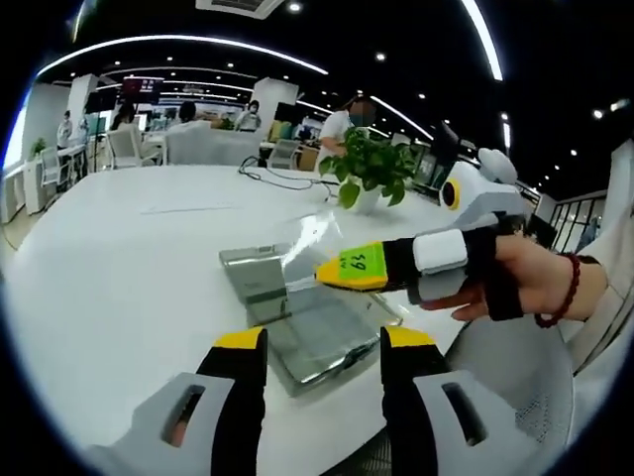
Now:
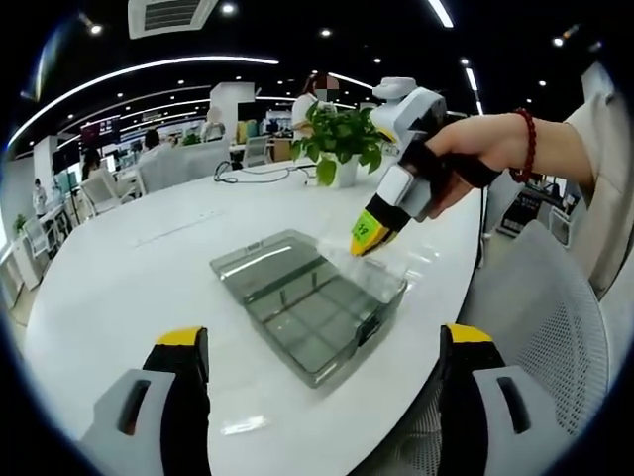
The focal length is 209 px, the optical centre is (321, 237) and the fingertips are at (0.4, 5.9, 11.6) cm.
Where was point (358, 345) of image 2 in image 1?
[344, 367]
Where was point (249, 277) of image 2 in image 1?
[255, 278]
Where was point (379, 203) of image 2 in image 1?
[402, 252]
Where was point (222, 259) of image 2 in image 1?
[232, 253]
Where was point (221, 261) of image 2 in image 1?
[231, 254]
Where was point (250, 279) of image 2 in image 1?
[256, 280]
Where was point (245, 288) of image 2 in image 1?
[249, 287]
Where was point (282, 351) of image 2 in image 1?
[273, 355]
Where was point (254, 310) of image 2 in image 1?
[254, 311]
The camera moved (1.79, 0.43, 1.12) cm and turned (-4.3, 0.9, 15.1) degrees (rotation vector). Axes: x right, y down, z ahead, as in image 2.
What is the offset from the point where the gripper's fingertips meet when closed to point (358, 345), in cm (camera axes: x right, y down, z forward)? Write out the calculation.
In image 1: (344, 367)
Lens distortion: too large to triangulate
Depth by eye ≈ 18.4 cm
Right of the camera ≈ 3.6 cm
Down from the camera ≈ 10.6 cm
From the fingertips = (right, down, depth) - fingertips = (3.6, 10.6, 18.4) - (0.4, 5.9, 11.6) = (3.2, 4.7, 6.8) cm
Is that point where the fingertips would close? no
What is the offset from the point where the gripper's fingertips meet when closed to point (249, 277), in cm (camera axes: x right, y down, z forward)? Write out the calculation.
In image 1: (255, 278)
Lens distortion: too large to triangulate
Depth by eye ≈ 26.4 cm
Right of the camera ≈ -9.7 cm
Down from the camera ≈ 5.3 cm
From the fingertips = (right, down, depth) - fingertips = (-9.7, 5.3, 26.4) - (0.4, 5.9, 11.6) = (-10.1, -0.6, 14.8) cm
Is that point where the fingertips would close? no
